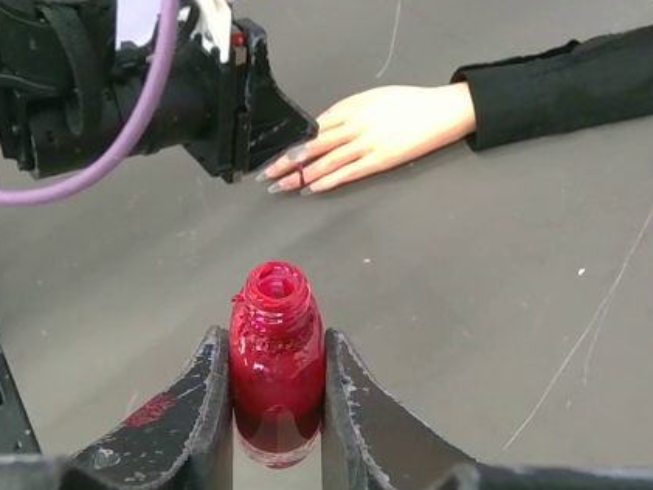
Operator: the depth at the open red polish bottle at (275, 335)? I need it in inches. Use a full sentence.
Robot: As far as I can tell, the open red polish bottle at (275, 335) is 4.4 inches from the camera.
Operator: In terms of distance to the camera, which is greater: pixel (183, 441) or pixel (566, 349)? Use a full sentence.
Robot: Of pixel (183, 441) and pixel (566, 349), the more distant from the viewpoint is pixel (566, 349).
Operator: What is the depth value of pixel (492, 420)? I need it in inches. Use a full sentence.
Robot: The distance between the lens and pixel (492, 420) is 15.9 inches.
Operator: Pixel (430, 250) closer than 50 inches to the lens? True or false?
Robot: true
Operator: Distance between pixel (622, 281) and the open red polish bottle at (275, 335) please
I need it in inches. Use a full sentence.
Robot: A string stretched from pixel (622, 281) to the open red polish bottle at (275, 335) would measure 16.1 inches.
Operator: What's the range from the camera to pixel (78, 286)? I need it in inches. Use a full sentence.
Robot: The image puts pixel (78, 286) at a depth of 20.3 inches.
Operator: Does pixel (622, 281) appear deeper in the image than pixel (362, 166)? True or false?
Robot: false
Operator: How far would I have to move to get from pixel (430, 250) to pixel (183, 441) in a straight line? I need it in inches. Use a full sentence.
Robot: Measured point to point, pixel (430, 250) and pixel (183, 441) are 16.6 inches apart.
